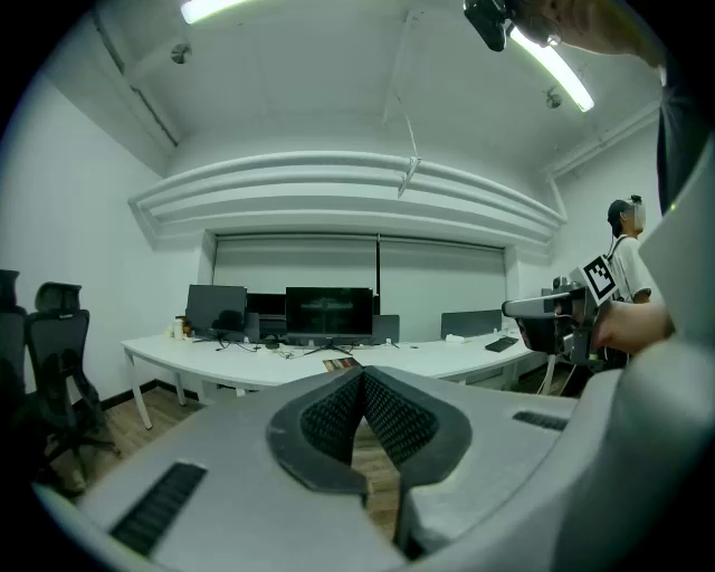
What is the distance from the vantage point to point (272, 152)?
1.380 metres

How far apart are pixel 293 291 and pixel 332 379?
1148 millimetres

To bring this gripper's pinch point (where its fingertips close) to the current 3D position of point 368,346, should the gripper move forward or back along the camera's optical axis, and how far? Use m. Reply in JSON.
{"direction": "forward", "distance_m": 1.190}

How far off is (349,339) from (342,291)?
1.355 ft

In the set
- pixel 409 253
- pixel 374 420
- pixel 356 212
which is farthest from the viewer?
pixel 409 253

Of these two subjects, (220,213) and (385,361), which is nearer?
(385,361)

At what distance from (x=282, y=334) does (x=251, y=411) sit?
1.740 m

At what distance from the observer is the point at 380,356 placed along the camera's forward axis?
3.511 feet

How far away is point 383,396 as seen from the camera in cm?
8.3

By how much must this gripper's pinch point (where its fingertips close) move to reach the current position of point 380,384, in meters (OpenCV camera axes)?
(0.005, 0.006, -0.020)

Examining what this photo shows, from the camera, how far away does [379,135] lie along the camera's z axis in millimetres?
1497

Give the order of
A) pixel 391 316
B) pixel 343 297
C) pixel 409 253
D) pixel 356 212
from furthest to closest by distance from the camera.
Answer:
pixel 409 253 → pixel 356 212 → pixel 391 316 → pixel 343 297

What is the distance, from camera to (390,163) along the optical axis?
996 millimetres

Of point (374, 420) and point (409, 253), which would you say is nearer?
point (374, 420)

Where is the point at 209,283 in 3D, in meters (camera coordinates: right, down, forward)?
(-1.568, -0.016, 1.434)

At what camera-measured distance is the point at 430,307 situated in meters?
1.702

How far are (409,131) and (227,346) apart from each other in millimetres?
2838

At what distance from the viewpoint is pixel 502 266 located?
1888mm

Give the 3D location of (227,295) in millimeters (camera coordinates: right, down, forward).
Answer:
(-1045, 86, 1144)

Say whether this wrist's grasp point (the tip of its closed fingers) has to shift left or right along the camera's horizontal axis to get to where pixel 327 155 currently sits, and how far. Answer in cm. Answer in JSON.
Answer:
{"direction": "left", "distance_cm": 20.8}

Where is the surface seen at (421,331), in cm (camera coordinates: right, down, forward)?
(65.5, 48.6, 166.5)

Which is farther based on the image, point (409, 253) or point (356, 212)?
point (409, 253)

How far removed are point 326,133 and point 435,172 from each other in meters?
1.293

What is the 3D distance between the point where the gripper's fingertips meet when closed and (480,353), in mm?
1295

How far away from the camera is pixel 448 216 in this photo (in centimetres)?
157.9

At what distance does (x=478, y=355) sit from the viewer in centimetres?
95.8

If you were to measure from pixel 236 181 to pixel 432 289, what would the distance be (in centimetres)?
209.1
